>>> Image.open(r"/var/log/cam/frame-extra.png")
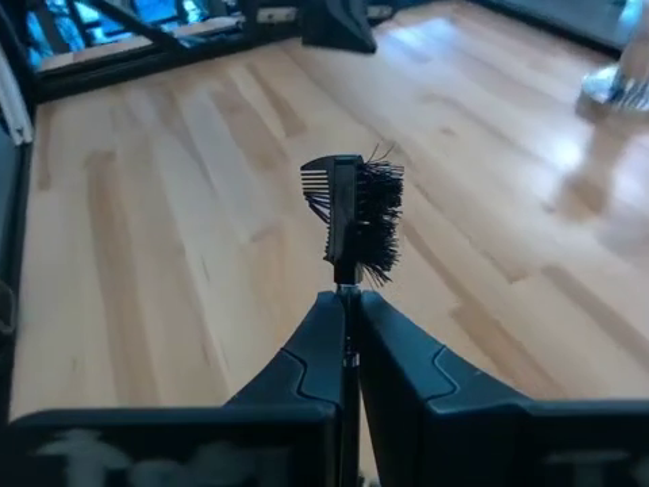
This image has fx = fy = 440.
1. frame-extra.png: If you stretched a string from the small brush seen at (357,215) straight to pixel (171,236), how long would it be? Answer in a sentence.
The Euclidean distance from the small brush seen at (357,215) to pixel (171,236) measures 13.3 inches.
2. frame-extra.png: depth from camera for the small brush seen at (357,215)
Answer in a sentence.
The z-distance from the camera to the small brush seen at (357,215) is 4.1 inches.
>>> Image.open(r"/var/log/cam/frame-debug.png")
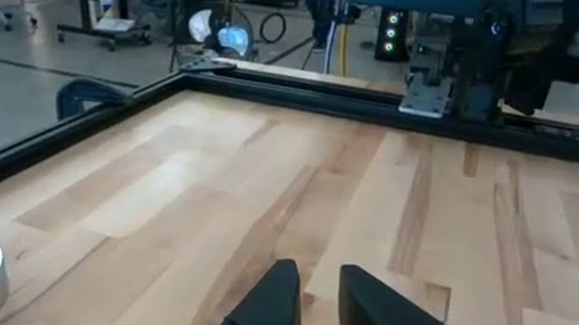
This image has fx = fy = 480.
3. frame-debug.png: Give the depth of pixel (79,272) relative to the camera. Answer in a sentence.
The camera depth at pixel (79,272) is 11.7 inches.
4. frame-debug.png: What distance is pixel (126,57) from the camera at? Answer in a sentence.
The distance from the camera to pixel (126,57) is 150.8 inches.
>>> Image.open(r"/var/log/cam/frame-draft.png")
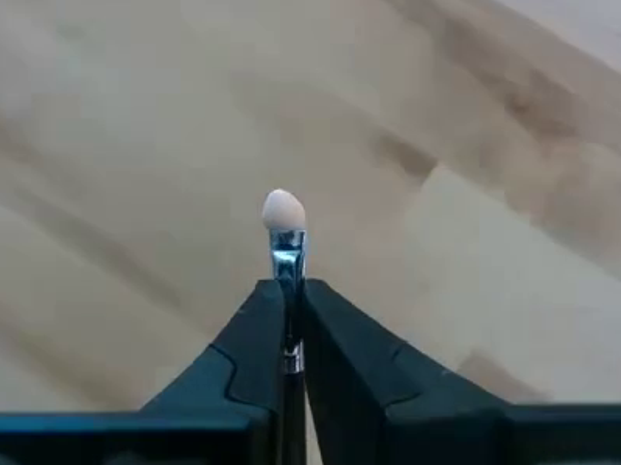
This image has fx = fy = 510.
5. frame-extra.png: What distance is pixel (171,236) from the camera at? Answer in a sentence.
Pixel (171,236) is at a depth of 16.0 inches.
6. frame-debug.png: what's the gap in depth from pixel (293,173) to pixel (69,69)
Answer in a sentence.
Measured from the camera, pixel (69,69) sits behind pixel (293,173) by 119.2 inches.
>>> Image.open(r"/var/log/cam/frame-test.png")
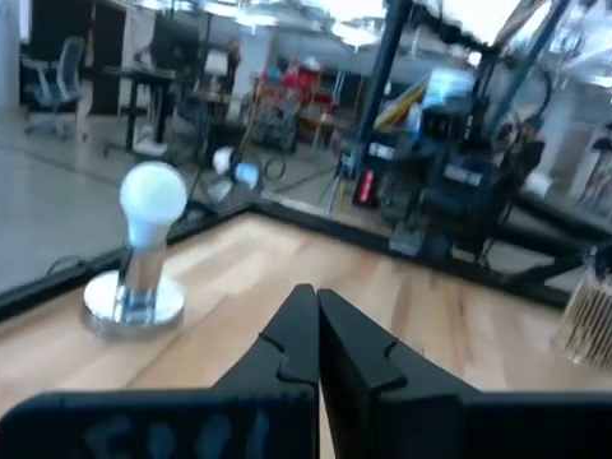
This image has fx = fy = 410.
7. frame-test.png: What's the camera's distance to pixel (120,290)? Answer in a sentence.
The distance from the camera to pixel (120,290) is 14.1 inches.
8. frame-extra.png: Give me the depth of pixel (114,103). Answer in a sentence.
The z-distance from the camera to pixel (114,103) is 24.0 inches.
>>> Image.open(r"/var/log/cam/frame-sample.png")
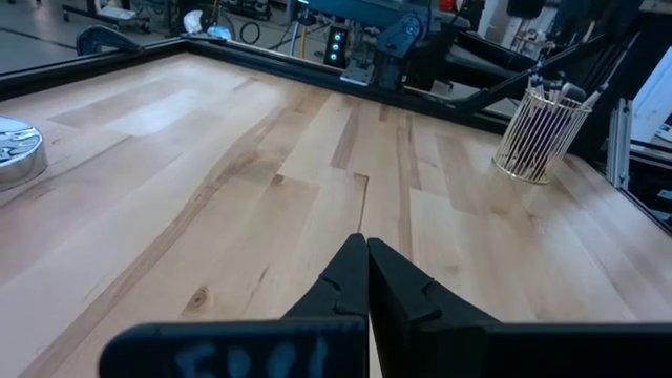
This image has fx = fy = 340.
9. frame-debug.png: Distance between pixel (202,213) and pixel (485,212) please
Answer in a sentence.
Pixel (202,213) and pixel (485,212) sit about 9.2 inches from each other.
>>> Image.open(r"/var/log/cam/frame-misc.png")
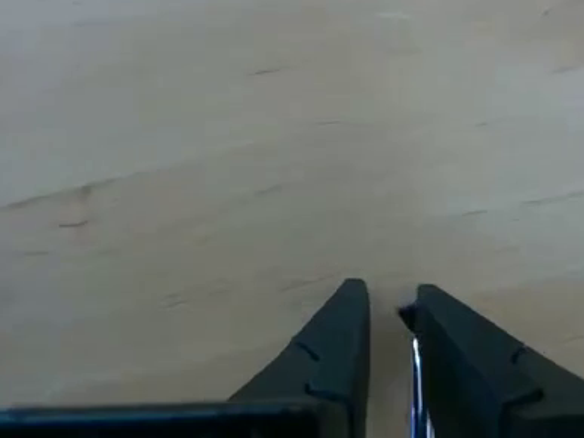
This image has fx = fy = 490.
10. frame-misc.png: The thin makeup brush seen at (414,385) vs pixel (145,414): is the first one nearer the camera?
no
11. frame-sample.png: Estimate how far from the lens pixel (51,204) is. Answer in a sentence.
In camera coordinates, pixel (51,204) has a depth of 8.8 inches.
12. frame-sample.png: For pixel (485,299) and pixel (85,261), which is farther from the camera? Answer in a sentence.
Measured from the camera, the farther of pixel (485,299) and pixel (85,261) is pixel (485,299).
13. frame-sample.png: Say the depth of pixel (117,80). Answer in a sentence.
From the lens, pixel (117,80) is about 16.7 inches away.
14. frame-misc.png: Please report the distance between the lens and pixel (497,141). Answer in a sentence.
Along the camera's viewing axis, pixel (497,141) is 3.9 inches out.
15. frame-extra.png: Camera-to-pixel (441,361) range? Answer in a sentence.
The camera sees pixel (441,361) at a depth of 2.8 inches.
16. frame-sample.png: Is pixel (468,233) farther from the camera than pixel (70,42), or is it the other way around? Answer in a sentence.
Of pixel (468,233) and pixel (70,42), the one with the larger depth is pixel (70,42).
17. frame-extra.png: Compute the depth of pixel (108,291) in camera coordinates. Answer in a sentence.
The distance from the camera to pixel (108,291) is 14.3 inches.
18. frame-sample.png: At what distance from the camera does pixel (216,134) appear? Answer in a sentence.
From where the picture was taken, pixel (216,134) is about 14.1 inches away.
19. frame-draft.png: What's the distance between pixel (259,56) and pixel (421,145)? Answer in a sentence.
The distance separating pixel (259,56) and pixel (421,145) is roughly 2.4 inches.
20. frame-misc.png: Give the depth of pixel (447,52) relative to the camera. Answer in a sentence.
From the lens, pixel (447,52) is about 3.9 inches away.
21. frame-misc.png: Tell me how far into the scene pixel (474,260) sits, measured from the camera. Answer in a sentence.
Pixel (474,260) is at a depth of 4.0 inches.
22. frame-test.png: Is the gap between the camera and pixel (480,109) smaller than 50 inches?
yes
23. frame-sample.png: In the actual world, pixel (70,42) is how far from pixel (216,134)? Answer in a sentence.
Measured in 3D, the distance from pixel (70,42) to pixel (216,134) is 141.2 inches.
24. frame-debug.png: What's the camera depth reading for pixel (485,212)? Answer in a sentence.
The picture puts pixel (485,212) at a depth of 15.9 inches.
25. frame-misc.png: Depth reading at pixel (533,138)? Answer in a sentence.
Looking through the camera, pixel (533,138) is about 3.9 inches away.
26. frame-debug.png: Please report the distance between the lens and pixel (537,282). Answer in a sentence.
From the lens, pixel (537,282) is about 12.7 inches away.
